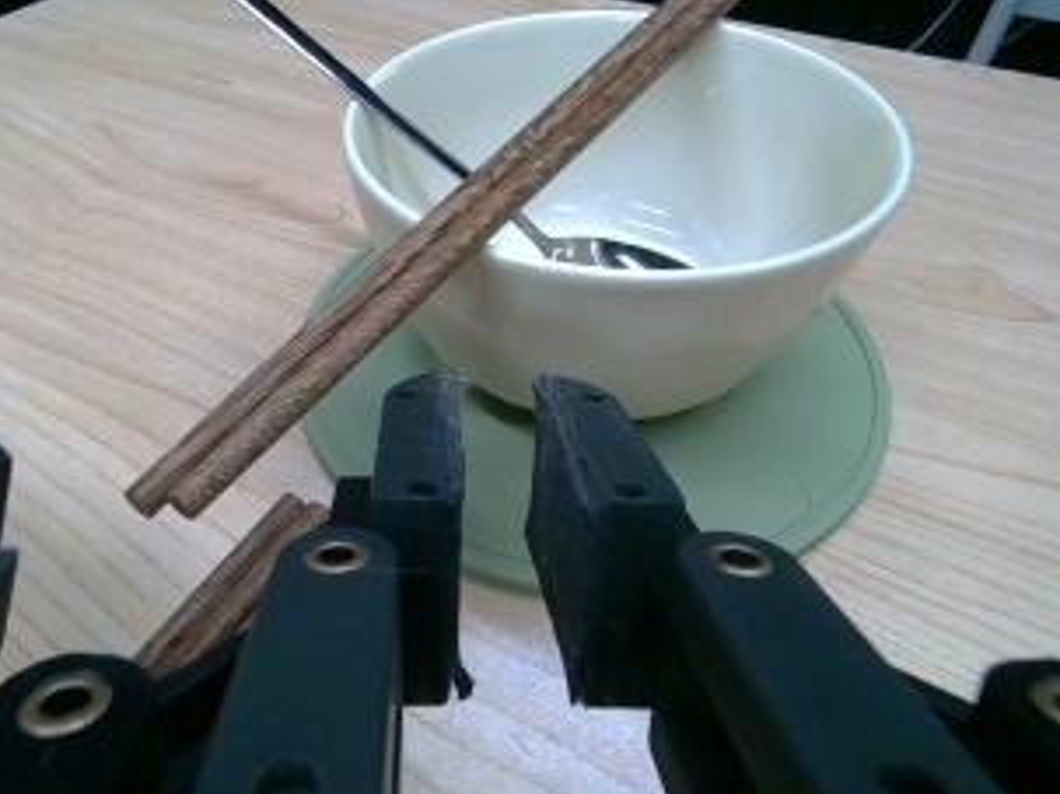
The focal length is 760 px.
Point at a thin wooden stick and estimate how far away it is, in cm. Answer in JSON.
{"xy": [400, 281], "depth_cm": 12.7}
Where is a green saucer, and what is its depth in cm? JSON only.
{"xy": [771, 452], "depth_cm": 18.5}
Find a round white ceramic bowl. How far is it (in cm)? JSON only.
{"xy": [746, 173], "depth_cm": 20.4}
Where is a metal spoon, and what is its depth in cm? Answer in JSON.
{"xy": [610, 250], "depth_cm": 20.0}
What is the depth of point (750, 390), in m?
0.199
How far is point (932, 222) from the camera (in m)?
0.256
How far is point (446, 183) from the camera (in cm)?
21.5
